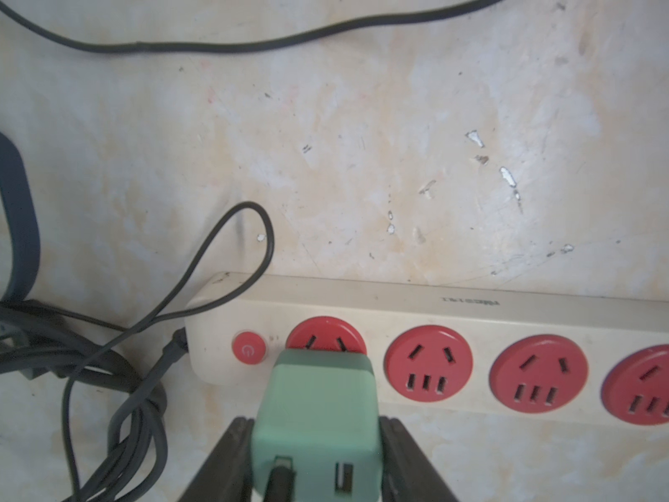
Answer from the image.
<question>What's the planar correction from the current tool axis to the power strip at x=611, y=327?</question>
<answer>Right by 11.9 centimeters, then up by 1.9 centimeters</answer>
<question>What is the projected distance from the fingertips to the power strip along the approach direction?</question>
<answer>2.5 centimeters</answer>
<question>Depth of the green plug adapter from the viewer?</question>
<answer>8.2 centimeters</answer>
